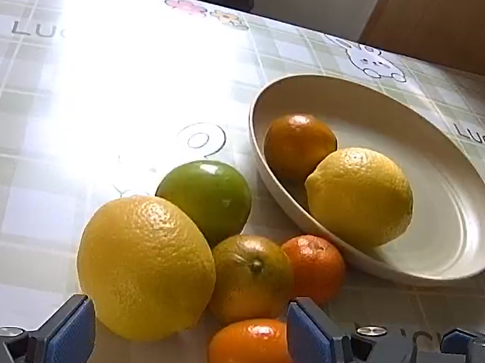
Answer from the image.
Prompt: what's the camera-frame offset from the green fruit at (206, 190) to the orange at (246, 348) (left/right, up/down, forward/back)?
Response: Right: 1.4cm / down: 6.1cm / back: 4.8cm.

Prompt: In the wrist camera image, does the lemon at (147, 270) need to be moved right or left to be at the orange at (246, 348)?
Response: Right.

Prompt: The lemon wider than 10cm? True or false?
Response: False.

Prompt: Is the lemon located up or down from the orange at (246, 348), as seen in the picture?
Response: Up.

